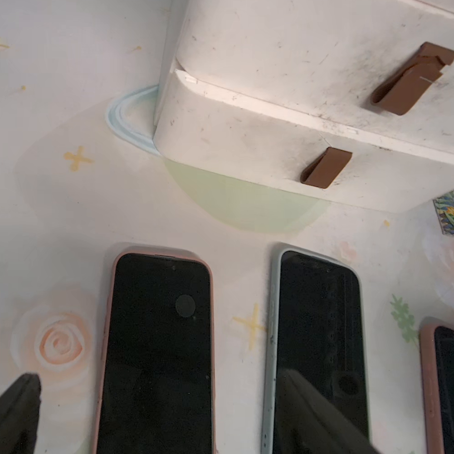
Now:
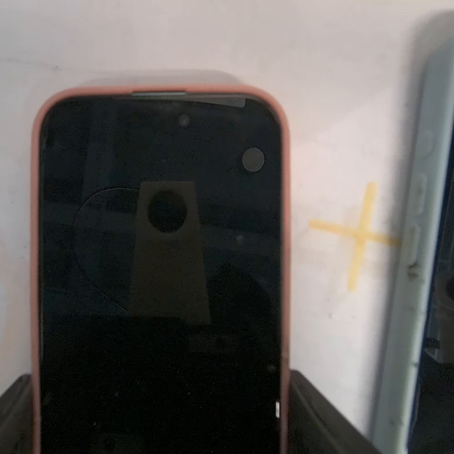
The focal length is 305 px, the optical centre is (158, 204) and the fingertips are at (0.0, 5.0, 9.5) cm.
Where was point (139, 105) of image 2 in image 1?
[156, 260]
